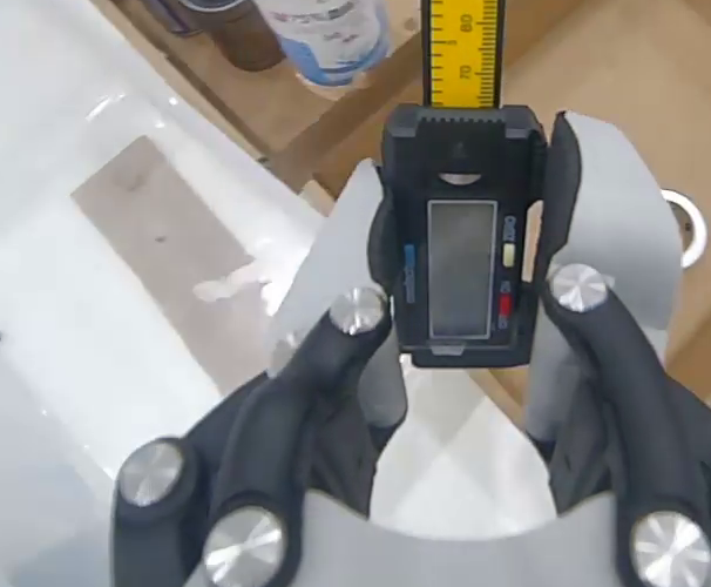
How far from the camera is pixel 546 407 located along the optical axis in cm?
9.2

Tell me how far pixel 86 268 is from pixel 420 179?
322 millimetres

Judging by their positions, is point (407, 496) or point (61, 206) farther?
point (61, 206)

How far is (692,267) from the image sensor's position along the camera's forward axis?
30.8cm

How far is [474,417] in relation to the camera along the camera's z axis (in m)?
0.326

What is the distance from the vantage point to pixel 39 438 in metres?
0.364

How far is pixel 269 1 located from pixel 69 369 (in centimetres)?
24.5

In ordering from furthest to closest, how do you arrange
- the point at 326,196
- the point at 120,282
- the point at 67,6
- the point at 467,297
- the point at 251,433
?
the point at 120,282 → the point at 67,6 → the point at 326,196 → the point at 467,297 → the point at 251,433

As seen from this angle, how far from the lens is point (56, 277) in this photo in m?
0.382

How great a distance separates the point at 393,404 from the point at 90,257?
33.1cm

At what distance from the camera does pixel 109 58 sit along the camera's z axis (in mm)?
363

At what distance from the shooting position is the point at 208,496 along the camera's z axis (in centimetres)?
8.1

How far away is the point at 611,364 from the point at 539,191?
0.045m

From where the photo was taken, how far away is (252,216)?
363 mm

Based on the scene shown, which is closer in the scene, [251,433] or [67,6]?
[251,433]

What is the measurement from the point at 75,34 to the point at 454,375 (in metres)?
0.293

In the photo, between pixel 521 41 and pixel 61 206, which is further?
pixel 61 206

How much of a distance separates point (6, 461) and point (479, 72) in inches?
12.74

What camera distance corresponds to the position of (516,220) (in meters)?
0.112

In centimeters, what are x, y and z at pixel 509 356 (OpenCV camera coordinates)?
(3.5, 1.5, 12.9)

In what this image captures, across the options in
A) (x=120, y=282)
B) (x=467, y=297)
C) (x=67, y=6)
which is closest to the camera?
(x=467, y=297)

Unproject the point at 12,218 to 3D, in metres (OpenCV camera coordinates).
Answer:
(-0.218, -0.049, 0.393)

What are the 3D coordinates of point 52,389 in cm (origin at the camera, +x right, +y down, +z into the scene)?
(-17.4, 5.3, 37.3)
